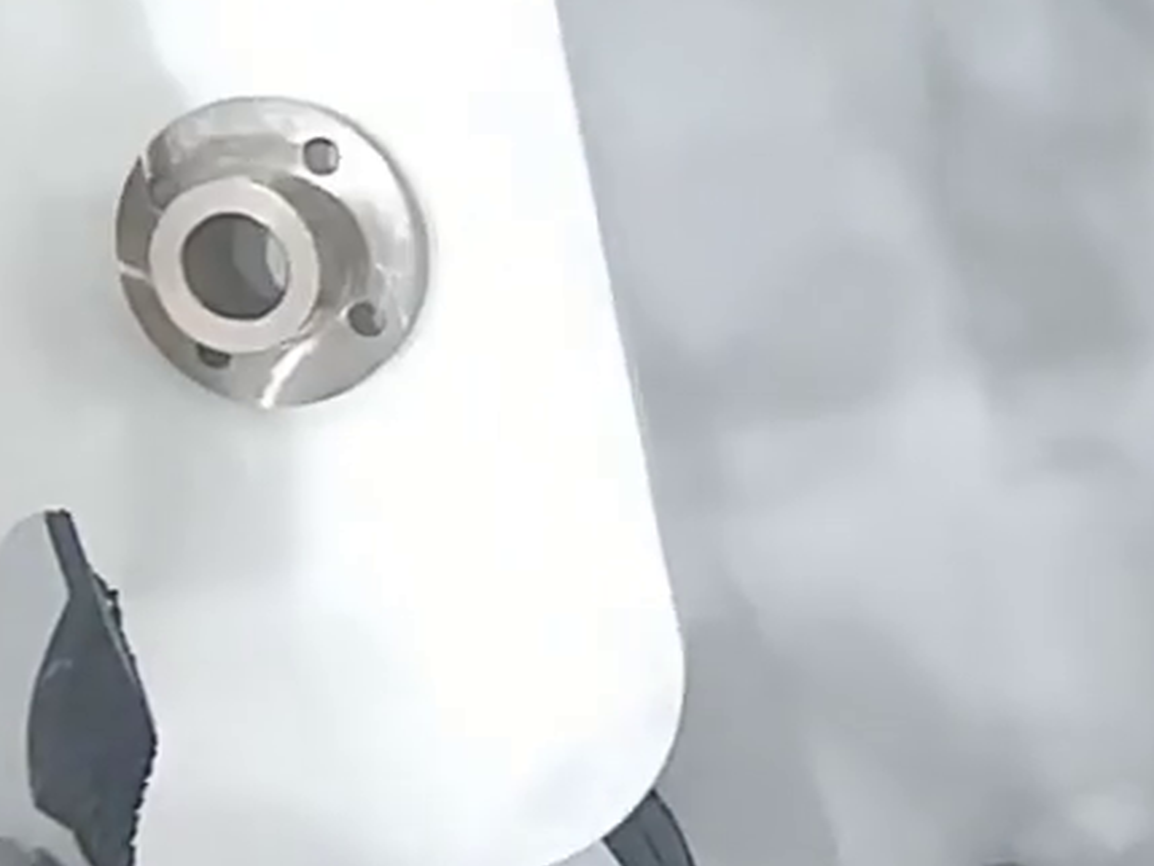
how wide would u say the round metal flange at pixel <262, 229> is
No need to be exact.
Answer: 54 mm
